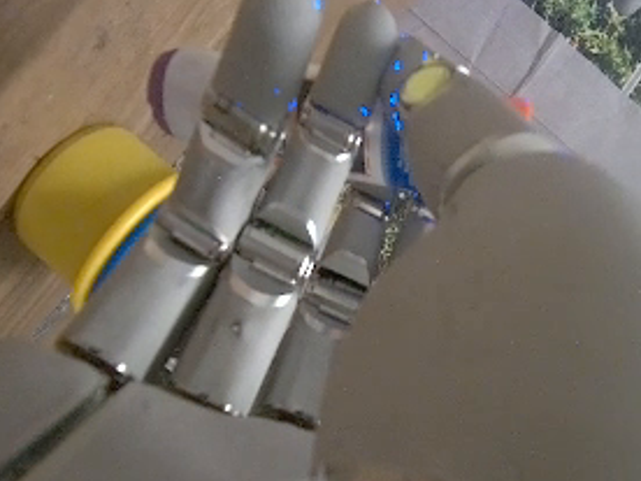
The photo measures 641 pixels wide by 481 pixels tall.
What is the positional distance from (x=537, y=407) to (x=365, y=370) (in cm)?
2.0

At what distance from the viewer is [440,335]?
57mm

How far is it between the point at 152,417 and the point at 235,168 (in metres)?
0.048

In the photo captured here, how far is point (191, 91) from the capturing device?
0.444ft

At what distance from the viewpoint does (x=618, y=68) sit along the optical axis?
25.29 inches

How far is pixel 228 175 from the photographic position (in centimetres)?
10.4

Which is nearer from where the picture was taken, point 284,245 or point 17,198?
point 284,245

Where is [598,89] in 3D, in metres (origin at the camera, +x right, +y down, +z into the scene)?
(0.357, -0.178, 0.640)

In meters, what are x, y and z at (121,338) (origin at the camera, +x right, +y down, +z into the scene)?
(-0.033, 0.016, 0.092)

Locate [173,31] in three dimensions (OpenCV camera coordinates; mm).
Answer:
(-65, -87, 259)

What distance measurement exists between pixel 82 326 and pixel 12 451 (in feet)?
0.103

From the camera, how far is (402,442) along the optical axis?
5.3cm

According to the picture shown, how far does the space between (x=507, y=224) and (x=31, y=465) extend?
6.1 centimetres

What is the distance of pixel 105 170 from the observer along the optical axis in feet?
0.787

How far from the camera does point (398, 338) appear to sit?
5.9 cm

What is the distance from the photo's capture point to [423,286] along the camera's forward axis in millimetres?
61

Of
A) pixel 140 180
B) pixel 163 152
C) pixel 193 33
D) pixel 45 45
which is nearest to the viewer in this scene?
pixel 45 45

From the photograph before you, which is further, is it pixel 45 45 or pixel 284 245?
pixel 45 45

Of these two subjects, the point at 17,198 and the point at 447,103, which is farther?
the point at 17,198

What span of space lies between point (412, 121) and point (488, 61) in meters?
0.617

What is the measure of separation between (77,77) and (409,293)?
0.205 m

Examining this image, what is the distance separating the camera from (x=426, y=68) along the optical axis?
101mm

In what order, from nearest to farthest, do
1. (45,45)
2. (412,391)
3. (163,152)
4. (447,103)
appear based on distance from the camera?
(412,391), (447,103), (45,45), (163,152)
